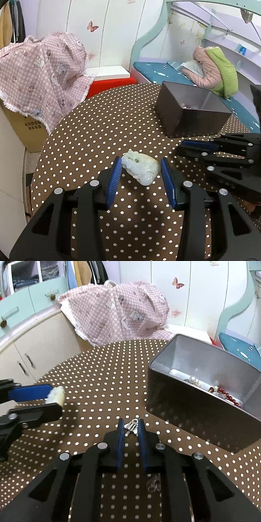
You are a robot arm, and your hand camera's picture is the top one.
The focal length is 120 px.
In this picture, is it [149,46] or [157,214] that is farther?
[149,46]

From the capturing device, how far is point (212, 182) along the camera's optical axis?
0.098 metres

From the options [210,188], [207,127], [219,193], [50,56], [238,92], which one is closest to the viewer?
[219,193]

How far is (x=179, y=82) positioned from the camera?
1140 mm

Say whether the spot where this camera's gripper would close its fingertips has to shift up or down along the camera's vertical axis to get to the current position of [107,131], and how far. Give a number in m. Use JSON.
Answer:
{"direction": "up", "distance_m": 0.032}

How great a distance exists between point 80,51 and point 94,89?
39.3 cm

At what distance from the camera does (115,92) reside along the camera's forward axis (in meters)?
0.300

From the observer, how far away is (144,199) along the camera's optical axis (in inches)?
5.42

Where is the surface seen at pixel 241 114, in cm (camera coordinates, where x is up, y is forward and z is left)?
(17.0, 92.8, -120.5)

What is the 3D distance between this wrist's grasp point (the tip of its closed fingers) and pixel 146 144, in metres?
0.073

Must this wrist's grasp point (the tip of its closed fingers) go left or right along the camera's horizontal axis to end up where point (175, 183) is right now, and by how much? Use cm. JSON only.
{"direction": "right", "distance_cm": 2.1}

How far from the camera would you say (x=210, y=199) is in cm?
5.8

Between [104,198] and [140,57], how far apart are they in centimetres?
159.2

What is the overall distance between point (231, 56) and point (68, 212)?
6.481 ft

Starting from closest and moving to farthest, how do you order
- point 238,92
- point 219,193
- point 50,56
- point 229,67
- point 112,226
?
point 219,193, point 112,226, point 50,56, point 229,67, point 238,92

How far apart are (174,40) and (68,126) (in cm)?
175.4

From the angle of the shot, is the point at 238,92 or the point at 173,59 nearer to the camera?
the point at 238,92

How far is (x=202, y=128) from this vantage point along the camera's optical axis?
208 millimetres

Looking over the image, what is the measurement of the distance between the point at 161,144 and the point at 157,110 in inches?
3.41

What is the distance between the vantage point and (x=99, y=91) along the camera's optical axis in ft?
3.711

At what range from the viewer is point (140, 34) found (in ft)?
3.659

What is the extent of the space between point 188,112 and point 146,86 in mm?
205

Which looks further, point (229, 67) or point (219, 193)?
point (229, 67)

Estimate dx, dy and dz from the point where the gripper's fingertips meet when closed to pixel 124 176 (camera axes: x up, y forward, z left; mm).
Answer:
(-28, 28, 20)

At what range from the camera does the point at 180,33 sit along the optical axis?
118.3cm

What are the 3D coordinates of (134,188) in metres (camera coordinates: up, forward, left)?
(-0.076, 0.147, -0.004)

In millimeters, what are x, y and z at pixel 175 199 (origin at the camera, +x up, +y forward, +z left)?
(-44, 65, -27)
